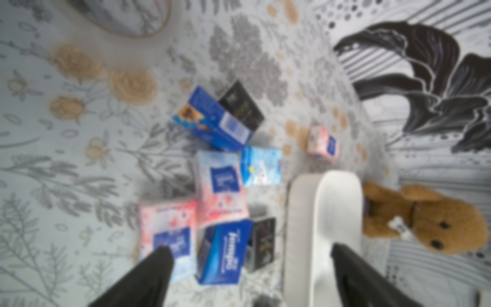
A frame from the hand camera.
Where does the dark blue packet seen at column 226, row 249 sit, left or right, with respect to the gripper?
Left

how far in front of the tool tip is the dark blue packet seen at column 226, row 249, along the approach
About 7.0 cm

